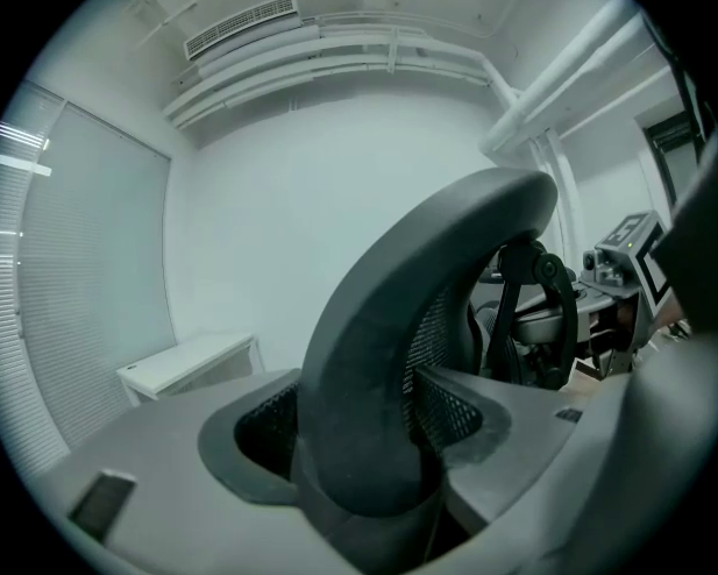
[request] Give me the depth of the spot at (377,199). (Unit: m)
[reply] 1.138 m
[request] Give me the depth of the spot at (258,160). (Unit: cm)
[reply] 113.1 cm
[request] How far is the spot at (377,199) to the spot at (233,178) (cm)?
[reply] 122.2 cm
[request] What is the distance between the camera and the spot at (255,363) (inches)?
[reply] 45.9 in
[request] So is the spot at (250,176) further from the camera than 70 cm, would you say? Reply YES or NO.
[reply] YES
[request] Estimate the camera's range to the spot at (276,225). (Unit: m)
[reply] 1.157 m
